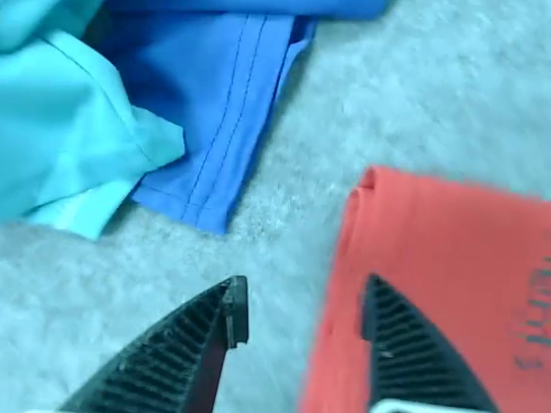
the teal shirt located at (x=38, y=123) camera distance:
15 centimetres
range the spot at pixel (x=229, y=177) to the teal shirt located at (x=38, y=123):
7 centimetres
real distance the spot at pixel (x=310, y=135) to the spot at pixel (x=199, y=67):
5 centimetres
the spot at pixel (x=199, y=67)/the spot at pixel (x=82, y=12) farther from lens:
the spot at pixel (x=199, y=67)
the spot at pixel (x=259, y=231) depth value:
19 centimetres
